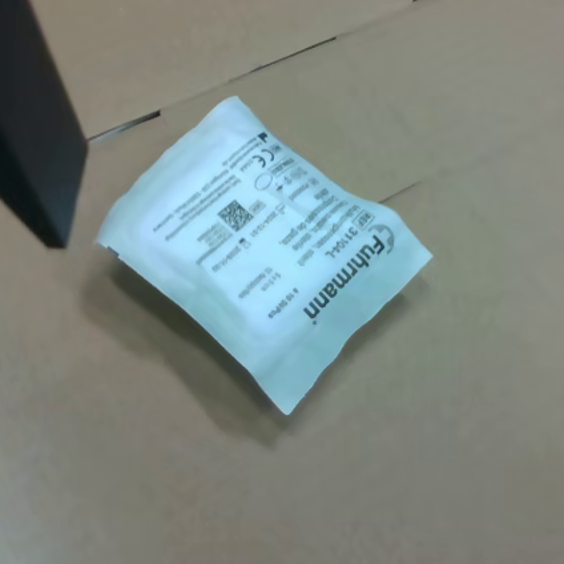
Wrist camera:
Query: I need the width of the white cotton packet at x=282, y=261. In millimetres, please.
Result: 81 millimetres, roughly.
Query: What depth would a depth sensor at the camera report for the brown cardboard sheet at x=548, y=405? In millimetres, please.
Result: 268 millimetres, roughly.
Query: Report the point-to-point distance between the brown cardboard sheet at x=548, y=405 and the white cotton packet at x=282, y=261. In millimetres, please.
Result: Best guess: 100 millimetres.
